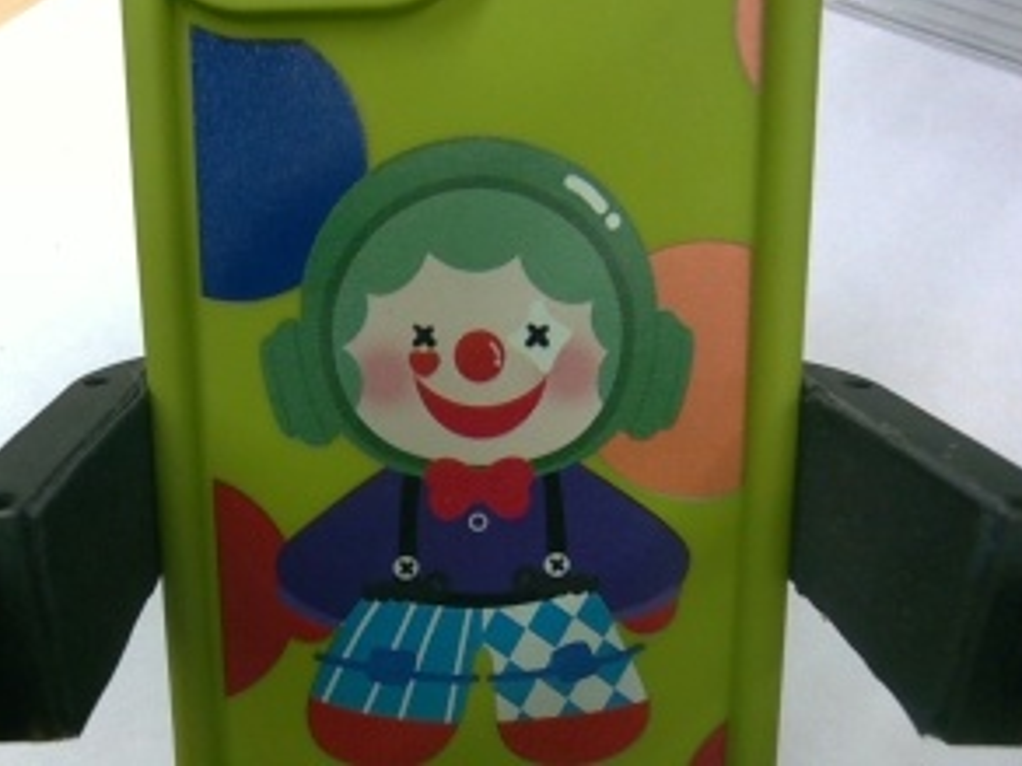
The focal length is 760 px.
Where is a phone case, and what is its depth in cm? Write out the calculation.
Position in the image: (470, 120)
Opposite edges: (148, 346), (799, 346)
Size in pixels = 799 - 148 = 651 px
Physical size ≈ 6.7 cm
Depth = focal length × physical size / size in pixels = 760 × 6.7 / 651 = 7.8 cm
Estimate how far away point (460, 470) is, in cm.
7.9
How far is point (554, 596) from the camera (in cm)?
8.2
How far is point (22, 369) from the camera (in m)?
0.234
